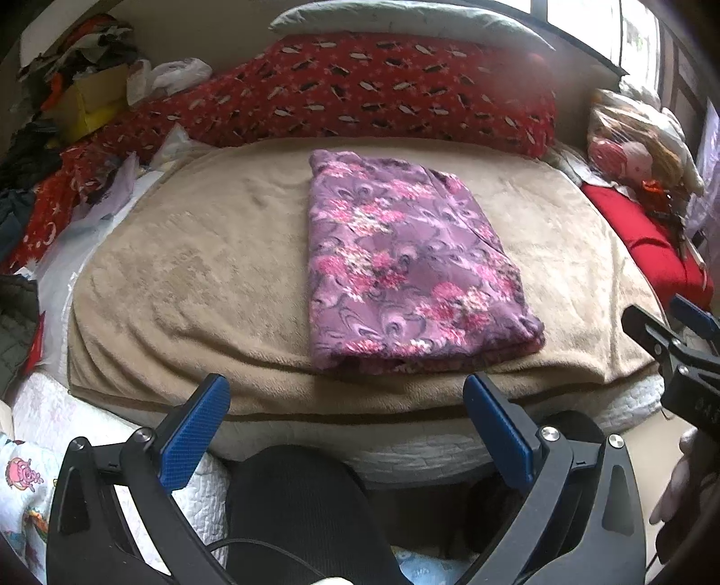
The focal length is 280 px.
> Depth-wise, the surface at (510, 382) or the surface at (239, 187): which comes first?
The surface at (510, 382).
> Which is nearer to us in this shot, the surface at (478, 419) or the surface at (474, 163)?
The surface at (478, 419).
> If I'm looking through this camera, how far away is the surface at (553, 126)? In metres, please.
~0.504m.
